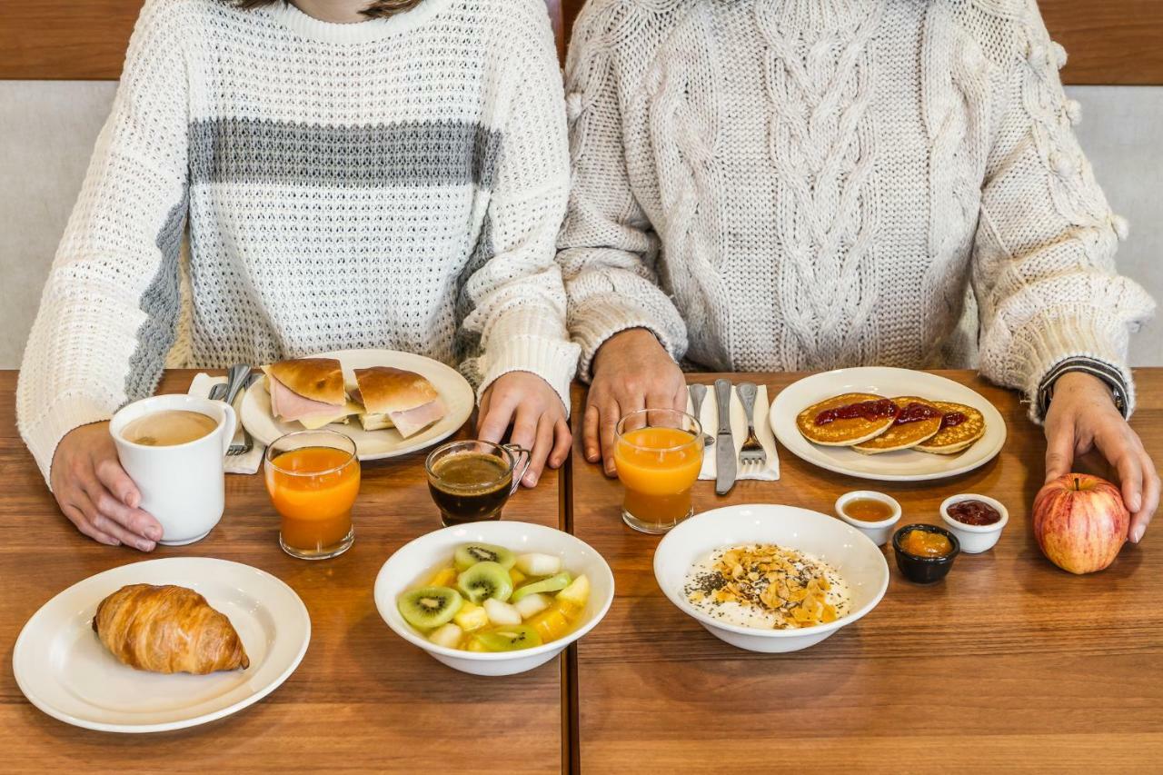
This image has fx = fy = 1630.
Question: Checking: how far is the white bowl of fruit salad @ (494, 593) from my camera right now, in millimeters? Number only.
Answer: 1201

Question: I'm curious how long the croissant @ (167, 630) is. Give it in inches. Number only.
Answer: 4.3

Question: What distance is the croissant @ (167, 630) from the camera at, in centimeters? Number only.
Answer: 115.8

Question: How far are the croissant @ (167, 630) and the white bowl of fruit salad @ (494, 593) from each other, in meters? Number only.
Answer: 0.234

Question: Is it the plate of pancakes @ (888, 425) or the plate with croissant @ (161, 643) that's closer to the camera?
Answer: plate with croissant

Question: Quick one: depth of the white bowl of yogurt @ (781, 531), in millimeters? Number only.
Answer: 1308

